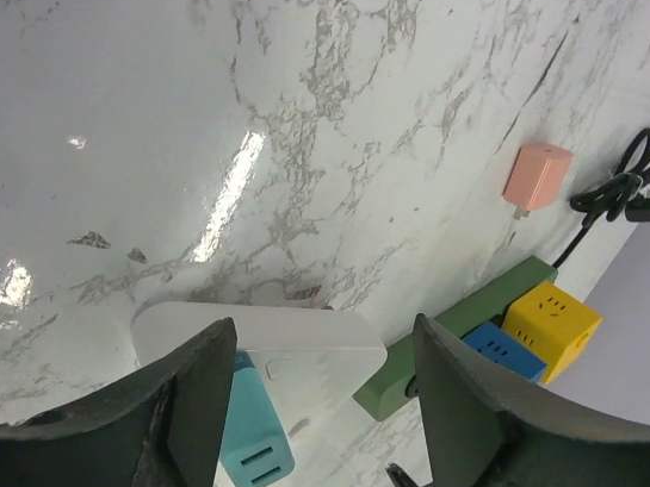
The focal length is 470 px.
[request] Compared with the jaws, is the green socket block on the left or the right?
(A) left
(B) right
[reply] B
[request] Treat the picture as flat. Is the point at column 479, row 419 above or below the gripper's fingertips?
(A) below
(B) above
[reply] A
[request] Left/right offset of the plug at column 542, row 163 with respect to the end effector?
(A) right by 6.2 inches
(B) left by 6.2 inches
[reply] A
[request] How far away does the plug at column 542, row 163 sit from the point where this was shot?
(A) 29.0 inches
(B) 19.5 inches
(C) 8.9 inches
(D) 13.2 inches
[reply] D
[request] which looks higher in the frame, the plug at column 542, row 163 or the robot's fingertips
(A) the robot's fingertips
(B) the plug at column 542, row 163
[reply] B
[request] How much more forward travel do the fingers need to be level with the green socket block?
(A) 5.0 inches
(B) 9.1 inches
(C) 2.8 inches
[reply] C
